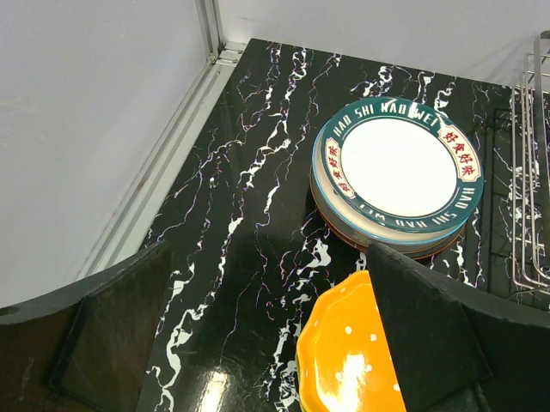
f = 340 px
> In terms of distance to the camera, which is greater: point (504, 148) or point (529, 260)?
point (504, 148)
> Camera distance of point (375, 45)? Use cm.
60.6
> Compute the depth difference, point (157, 136) minus point (38, 149). Use cm.
21.5
> Camera-to-point (276, 81) range? Use cm.
60.5
> What is the depth value of point (357, 35)? Use cm.
60.1
